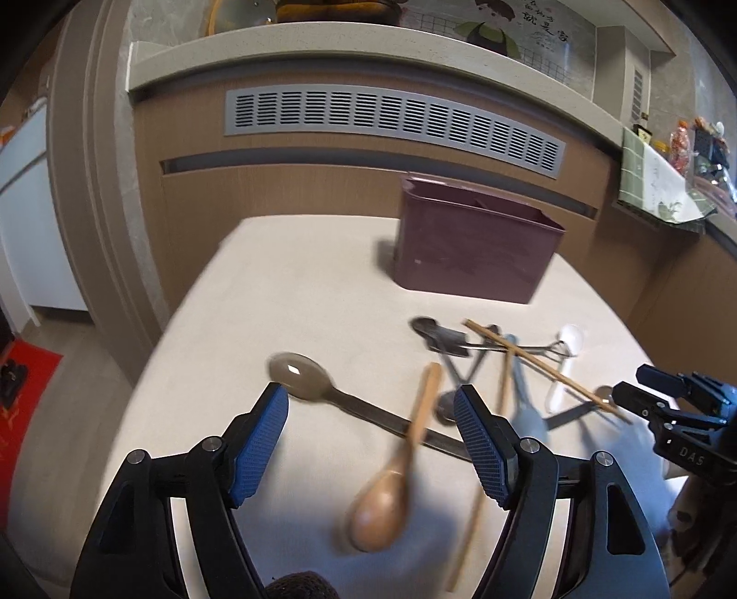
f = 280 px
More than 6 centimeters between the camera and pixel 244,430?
yes
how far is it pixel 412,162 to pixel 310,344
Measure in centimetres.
34.5
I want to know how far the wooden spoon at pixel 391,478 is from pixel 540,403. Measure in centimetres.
14.5
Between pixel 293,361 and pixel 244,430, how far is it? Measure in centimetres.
11.5
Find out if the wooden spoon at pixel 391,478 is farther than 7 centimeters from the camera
yes
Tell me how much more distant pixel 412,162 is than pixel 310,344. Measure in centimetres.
18.2
